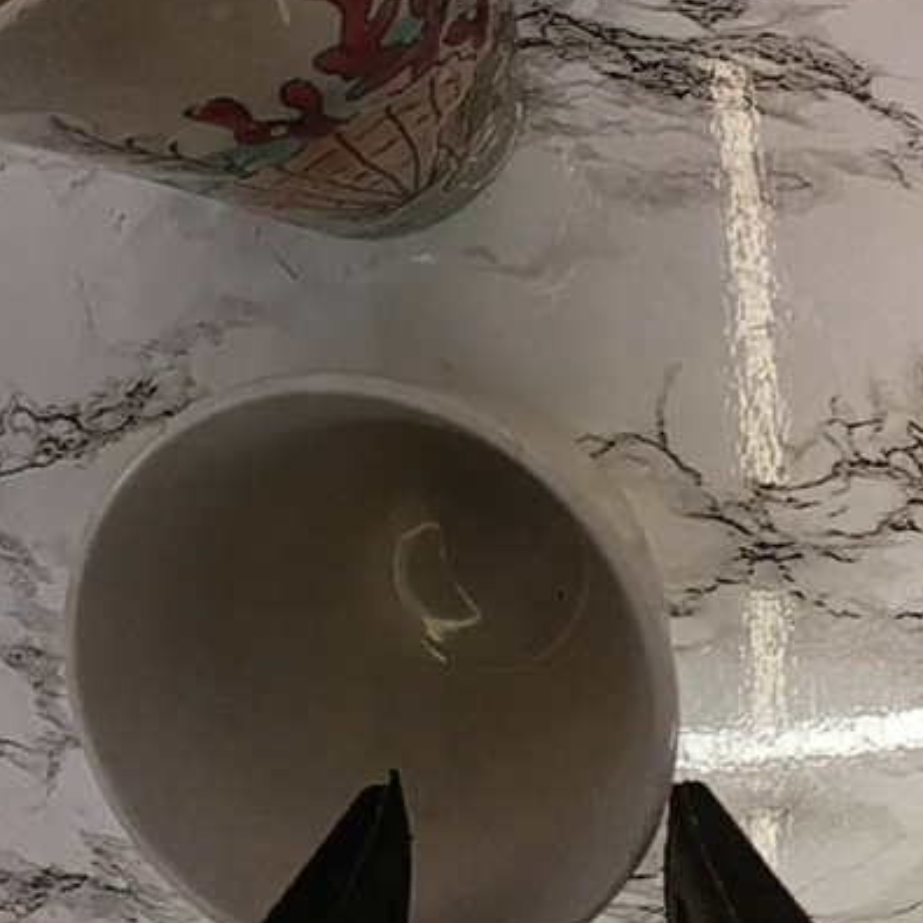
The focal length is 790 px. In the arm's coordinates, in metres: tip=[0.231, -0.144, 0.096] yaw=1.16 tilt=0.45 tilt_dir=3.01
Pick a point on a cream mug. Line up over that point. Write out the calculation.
Cream mug: pixel (262, 22)
Where the gripper would land: (580, 663)
Error right in the picture ≈ -0.025 m
Error up in the picture ≈ 0.094 m
Picture right, in the arm's axes = (cos(yaw), sin(yaw)) = (cos(1.16), sin(1.16)) = (0.399, 0.917)
Picture up, in the arm's axes = (-sin(yaw), cos(yaw)) = (-0.917, 0.399)
Move = error right × picture right + error up × picture up = -0.025 × (0.399, 0.917) + 0.094 × (-0.917, 0.399) = (-0.096, 0.015) m
Target = tip + move = (0.231, -0.144) + (-0.096, 0.015) = (0.135, -0.129) m
Distance to move = √((-0.096)² + 0.015²) = 0.097 m
Lined up before the move (within 0.02 m)? 0.097 ≥ 0.02, so no
